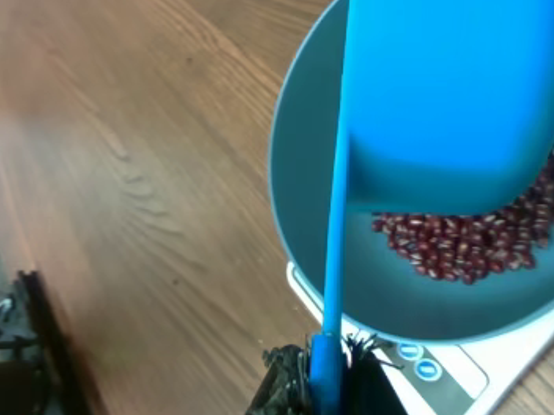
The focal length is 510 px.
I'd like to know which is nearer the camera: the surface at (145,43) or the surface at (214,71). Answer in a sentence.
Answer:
Measured from the camera, the closer of the surface at (145,43) and the surface at (214,71) is the surface at (214,71).
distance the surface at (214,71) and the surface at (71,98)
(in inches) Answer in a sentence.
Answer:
The real-world distance between the surface at (214,71) and the surface at (71,98) is approximately 11.0 inches.
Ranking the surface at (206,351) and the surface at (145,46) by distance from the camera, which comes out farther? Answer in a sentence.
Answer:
Comparing the surface at (206,351) with the surface at (145,46), the object at greater depth is the surface at (145,46).
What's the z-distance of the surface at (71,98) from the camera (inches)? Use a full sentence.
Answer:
The camera's distance to the surface at (71,98) comes out to 26.2 inches.
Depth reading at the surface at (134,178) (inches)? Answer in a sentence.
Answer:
In this image, the depth of the surface at (134,178) is roughly 21.1 inches.
